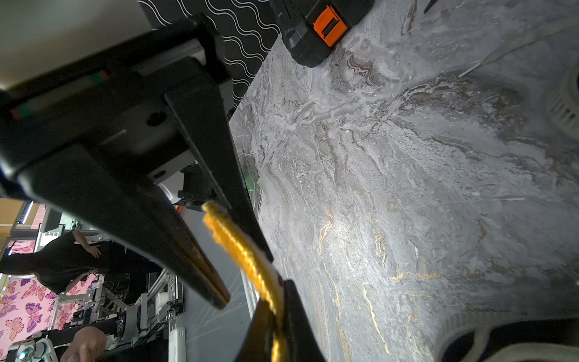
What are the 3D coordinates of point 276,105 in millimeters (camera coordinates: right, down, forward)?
(-10, -152, 458)

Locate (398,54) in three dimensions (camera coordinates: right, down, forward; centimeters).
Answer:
(15.9, -15.4, 27.2)

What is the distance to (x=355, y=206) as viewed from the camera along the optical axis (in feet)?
0.92

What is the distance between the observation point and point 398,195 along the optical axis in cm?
24.5

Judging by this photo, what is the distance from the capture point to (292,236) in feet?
1.17

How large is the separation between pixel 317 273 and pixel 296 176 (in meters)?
0.15

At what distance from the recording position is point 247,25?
1.768ft

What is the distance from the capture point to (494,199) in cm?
18.7

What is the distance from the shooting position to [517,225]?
0.17 metres

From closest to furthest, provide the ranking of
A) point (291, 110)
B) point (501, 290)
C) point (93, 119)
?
point (93, 119)
point (501, 290)
point (291, 110)

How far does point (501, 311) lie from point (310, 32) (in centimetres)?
38.6

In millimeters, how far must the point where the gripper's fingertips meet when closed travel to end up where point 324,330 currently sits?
250

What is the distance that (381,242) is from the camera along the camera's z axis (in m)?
0.25

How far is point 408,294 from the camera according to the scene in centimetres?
22.3

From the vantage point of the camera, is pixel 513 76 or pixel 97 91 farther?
pixel 513 76

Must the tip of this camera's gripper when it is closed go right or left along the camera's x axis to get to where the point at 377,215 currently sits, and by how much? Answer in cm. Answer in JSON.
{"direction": "right", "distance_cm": 12.3}

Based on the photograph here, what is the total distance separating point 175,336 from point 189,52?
2.495ft

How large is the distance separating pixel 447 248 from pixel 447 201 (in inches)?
1.76

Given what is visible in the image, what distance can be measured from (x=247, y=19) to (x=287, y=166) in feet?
1.32

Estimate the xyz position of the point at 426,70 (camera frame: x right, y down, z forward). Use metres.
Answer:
(0.177, -0.120, 0.245)

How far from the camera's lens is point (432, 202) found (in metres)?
0.22

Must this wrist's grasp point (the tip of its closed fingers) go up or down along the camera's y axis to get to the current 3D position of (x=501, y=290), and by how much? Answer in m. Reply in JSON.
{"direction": "down", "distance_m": 0.041}

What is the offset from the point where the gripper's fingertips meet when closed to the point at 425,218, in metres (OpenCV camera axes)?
(0.159, -0.009, 0.127)

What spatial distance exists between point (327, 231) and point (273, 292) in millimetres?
244

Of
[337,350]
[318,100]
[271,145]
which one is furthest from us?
[271,145]

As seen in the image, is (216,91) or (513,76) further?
(513,76)

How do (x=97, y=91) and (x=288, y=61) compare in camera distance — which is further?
(x=288, y=61)
